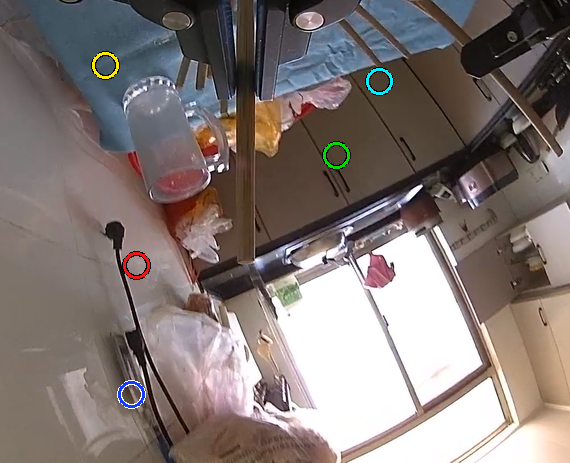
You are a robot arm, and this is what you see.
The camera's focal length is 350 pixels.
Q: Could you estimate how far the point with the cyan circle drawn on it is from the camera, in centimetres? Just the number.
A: 166.0
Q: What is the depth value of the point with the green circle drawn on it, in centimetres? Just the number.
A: 154.9
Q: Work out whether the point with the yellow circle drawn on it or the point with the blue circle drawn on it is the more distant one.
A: point with the blue circle drawn on it
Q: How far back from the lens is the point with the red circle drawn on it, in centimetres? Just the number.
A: 70.9
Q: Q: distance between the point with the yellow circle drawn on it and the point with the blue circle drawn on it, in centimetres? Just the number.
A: 44.0
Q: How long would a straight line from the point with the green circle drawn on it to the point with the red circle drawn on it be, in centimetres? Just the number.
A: 109.1
